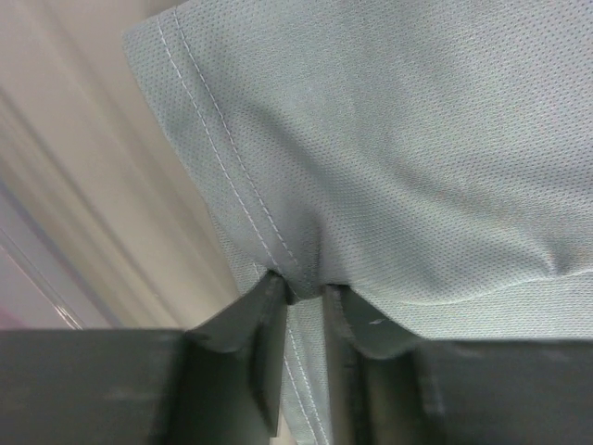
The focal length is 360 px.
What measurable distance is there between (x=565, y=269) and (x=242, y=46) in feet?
0.423

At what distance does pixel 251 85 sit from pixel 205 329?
7.6 cm

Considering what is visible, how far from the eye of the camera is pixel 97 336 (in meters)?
0.035

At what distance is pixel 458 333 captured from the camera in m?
0.146

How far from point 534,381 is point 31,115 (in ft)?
0.606

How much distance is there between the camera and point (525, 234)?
12.0cm

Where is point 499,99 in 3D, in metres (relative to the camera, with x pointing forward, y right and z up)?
(0.107, 0.059, 0.037)

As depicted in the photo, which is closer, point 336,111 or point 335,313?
point 335,313

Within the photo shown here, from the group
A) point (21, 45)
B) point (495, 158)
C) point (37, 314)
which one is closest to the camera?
point (495, 158)

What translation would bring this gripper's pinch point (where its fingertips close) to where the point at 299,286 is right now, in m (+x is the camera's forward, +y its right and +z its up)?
(-0.008, -0.002, -0.006)

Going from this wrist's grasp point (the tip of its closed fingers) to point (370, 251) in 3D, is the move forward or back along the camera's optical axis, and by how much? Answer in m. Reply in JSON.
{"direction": "back", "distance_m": 0.022}

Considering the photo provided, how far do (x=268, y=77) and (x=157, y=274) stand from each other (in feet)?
0.349

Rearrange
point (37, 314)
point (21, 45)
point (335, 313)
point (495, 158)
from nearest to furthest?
point (335, 313), point (495, 158), point (21, 45), point (37, 314)

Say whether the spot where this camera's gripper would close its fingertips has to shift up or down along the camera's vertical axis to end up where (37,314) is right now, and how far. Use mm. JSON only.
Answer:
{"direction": "down", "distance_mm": 31}

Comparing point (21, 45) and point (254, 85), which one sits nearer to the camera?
point (254, 85)

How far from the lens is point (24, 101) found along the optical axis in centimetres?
14.5

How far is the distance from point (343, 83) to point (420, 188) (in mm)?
42

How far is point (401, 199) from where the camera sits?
4.76 inches

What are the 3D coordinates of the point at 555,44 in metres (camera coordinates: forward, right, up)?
(0.100, 0.071, 0.050)

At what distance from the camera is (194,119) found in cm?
11.9

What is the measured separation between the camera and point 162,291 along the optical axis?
0.174m

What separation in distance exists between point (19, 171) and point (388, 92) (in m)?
0.161

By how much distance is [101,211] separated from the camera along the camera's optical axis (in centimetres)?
16.1

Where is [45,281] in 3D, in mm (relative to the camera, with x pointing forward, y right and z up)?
(186, -133, -30)

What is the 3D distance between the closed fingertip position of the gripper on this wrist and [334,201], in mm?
38

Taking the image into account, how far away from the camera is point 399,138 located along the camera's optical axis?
11.6 centimetres
